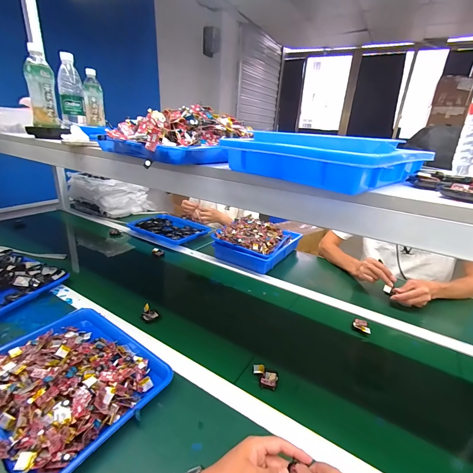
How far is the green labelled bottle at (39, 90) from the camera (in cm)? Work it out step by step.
Edges: (32, 42), (48, 127)
Physical span ≈ 22.7 cm
Span in the image = √((48 − 32)² + (127 − 42)²) = 86 px
Focal length ≈ 270 px
Distance = focal length × physical span / span in the image = 270 × 22.7 / 86 = 71.3 cm
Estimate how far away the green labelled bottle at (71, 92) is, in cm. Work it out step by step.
Edges: (65, 51), (74, 123)
Physical span ≈ 21.5 cm
Span in the image = √((74 − 65)² + (123 − 51)²) = 73 px
Distance = focal length × physical span / span in the image = 270 × 21.5 / 73 = 79.5 cm
